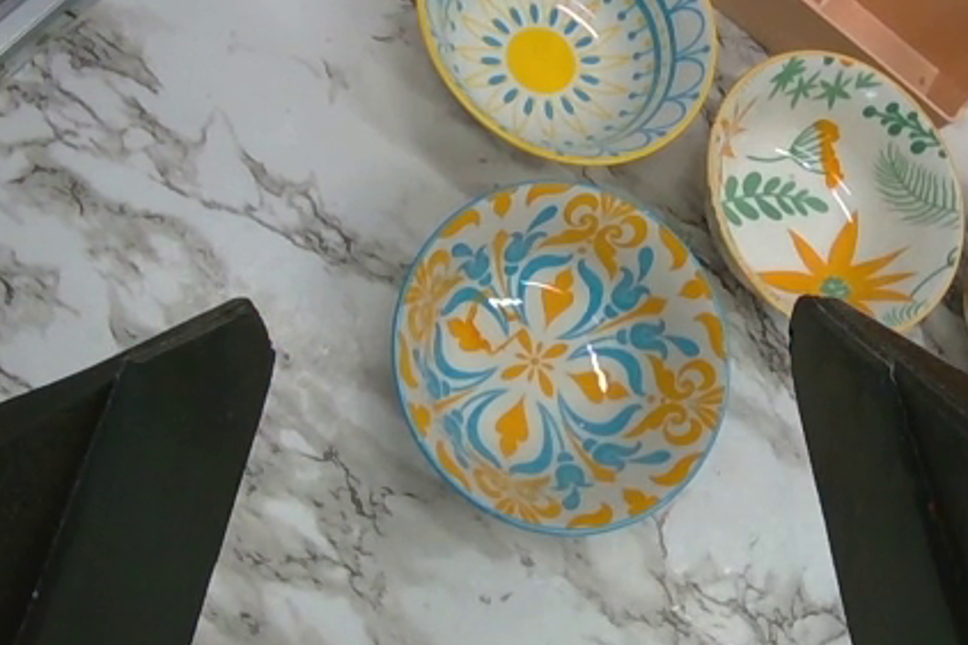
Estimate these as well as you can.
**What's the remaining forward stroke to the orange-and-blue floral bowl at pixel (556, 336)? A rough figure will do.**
Looks like 11 cm.

